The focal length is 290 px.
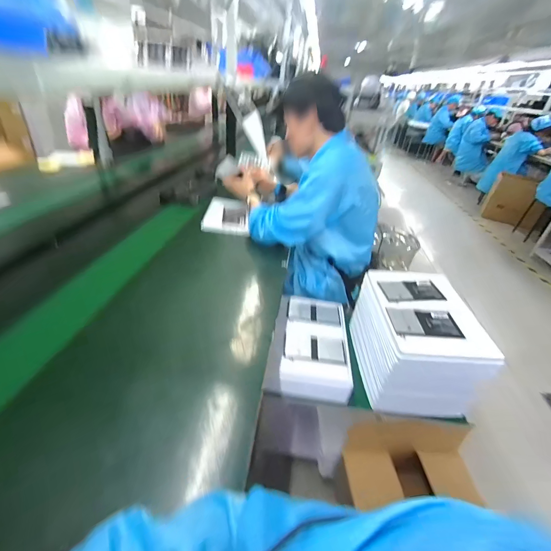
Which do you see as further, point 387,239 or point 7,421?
point 387,239

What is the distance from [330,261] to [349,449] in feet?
2.03

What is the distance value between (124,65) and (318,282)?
1465mm

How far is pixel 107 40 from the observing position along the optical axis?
1.35m

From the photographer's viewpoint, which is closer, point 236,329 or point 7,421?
point 7,421

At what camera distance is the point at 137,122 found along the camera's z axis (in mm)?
2236

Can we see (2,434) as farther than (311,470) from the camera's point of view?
No

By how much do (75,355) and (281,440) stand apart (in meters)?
0.80

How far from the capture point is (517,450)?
129.2 cm

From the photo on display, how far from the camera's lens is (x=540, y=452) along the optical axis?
51.03 inches

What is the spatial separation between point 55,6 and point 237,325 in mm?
1516

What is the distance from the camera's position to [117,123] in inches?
77.31

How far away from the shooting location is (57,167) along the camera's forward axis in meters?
1.46

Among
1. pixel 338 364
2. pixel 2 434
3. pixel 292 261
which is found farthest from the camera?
pixel 292 261

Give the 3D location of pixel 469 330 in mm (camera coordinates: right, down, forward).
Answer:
(486, 137, 727)

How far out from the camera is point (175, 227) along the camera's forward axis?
983mm

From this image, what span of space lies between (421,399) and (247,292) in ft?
1.75

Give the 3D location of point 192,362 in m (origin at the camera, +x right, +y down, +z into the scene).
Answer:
(-0.175, 0.185, 0.616)

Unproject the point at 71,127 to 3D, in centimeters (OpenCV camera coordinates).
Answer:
(-122.6, -88.9, 174.5)

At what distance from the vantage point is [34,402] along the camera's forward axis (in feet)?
1.48

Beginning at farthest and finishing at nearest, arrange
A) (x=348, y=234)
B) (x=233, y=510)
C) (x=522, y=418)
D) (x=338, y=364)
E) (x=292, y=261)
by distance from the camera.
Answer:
(x=522, y=418) → (x=292, y=261) → (x=348, y=234) → (x=338, y=364) → (x=233, y=510)

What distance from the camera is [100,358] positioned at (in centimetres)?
54.0

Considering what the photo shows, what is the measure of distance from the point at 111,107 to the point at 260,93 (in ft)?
3.28
